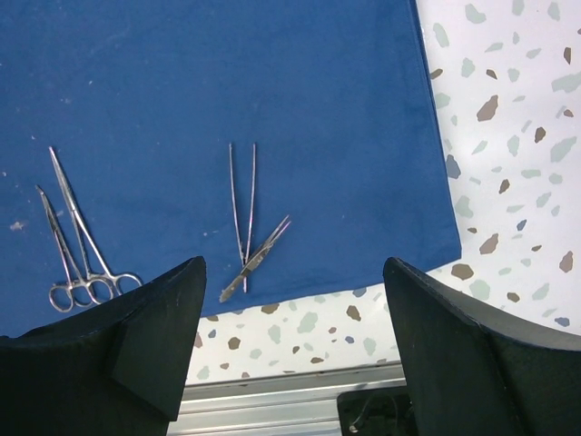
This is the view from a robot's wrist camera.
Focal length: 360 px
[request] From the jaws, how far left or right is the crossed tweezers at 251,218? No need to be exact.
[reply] 0.04 meters to the left
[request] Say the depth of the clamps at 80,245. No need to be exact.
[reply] 0.33 meters
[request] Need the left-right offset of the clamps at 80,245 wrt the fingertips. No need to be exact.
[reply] 0.20 meters to the left
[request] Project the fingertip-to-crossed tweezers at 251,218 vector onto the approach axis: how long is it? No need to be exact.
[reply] 0.12 meters
